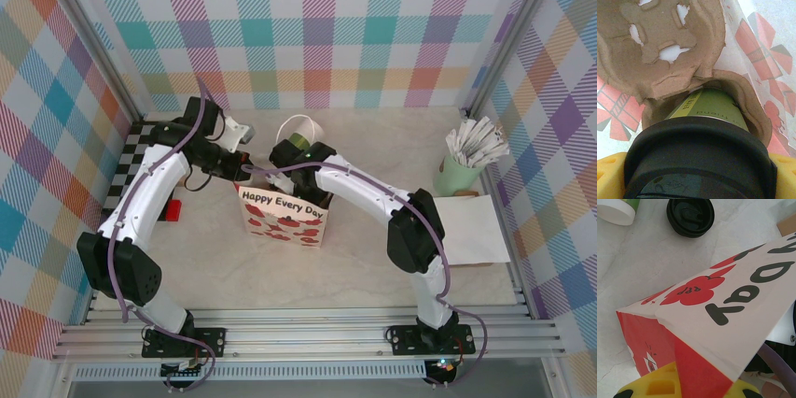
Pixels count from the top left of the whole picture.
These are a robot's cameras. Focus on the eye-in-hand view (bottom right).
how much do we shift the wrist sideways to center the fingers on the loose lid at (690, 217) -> Right by 0.8 centimeters
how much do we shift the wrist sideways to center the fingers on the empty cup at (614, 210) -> Left by 10.6 centimeters
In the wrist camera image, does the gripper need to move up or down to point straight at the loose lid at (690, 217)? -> Up
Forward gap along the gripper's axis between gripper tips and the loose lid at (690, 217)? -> About 30.3 centimeters
